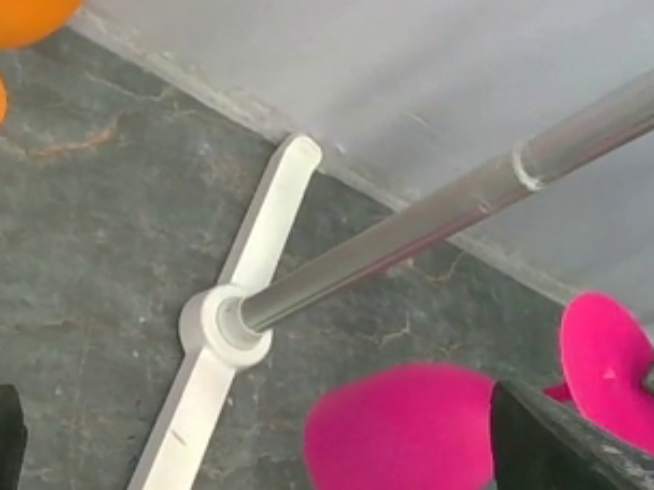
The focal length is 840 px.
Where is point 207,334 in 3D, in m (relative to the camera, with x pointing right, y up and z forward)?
(-0.075, -0.056, 0.521)

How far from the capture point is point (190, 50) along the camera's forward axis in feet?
1.999

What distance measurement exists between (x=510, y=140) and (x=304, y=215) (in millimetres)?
166

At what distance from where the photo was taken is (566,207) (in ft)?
2.377

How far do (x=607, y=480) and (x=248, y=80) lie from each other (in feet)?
1.828

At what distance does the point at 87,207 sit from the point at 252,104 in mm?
169

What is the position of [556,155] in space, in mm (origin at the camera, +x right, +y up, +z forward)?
(99, 38, 374)

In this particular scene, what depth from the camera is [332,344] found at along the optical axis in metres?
0.625

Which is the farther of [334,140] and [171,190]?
[334,140]

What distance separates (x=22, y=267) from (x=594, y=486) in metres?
0.446

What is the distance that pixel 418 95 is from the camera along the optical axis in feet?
2.045

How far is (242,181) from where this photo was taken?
0.633m

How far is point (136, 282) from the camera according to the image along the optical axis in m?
0.539

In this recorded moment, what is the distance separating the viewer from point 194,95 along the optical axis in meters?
0.634

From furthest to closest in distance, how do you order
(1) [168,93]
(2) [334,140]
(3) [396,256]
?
(2) [334,140] > (1) [168,93] > (3) [396,256]

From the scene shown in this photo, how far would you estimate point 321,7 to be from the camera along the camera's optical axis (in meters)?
0.568

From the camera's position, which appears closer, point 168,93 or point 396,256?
point 396,256

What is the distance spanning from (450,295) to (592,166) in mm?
157

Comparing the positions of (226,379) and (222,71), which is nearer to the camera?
(226,379)

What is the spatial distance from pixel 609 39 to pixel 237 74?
257 millimetres

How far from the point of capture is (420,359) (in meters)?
0.679

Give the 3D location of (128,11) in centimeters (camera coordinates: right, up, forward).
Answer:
(-14.0, 16.3, 58.7)

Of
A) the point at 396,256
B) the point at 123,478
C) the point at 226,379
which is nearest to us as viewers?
the point at 396,256
